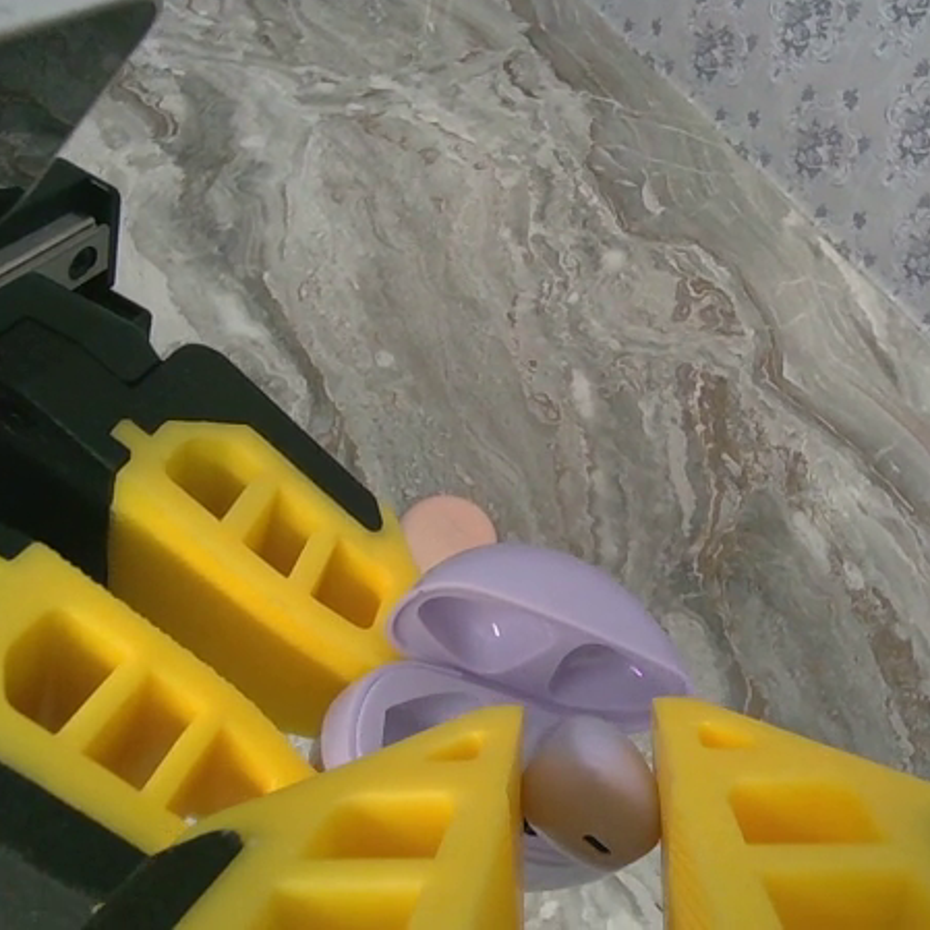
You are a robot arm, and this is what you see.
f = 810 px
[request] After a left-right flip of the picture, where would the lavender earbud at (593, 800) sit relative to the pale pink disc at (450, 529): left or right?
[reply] left
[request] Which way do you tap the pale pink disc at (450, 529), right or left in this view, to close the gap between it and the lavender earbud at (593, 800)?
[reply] right
